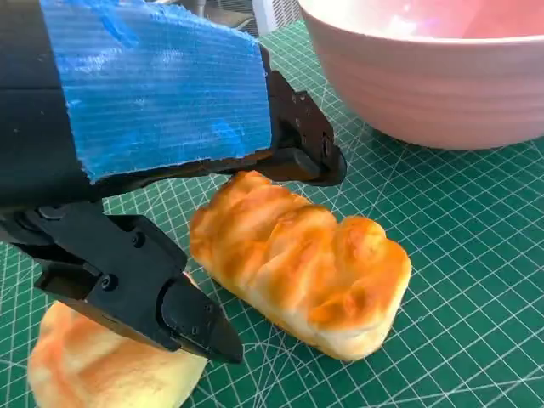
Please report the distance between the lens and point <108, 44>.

5.4 cm or so.

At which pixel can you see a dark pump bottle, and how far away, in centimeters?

I can't spot any dark pump bottle.

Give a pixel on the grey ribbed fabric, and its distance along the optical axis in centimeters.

I don't see a grey ribbed fabric.

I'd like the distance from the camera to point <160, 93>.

Roughly 6.1 cm.

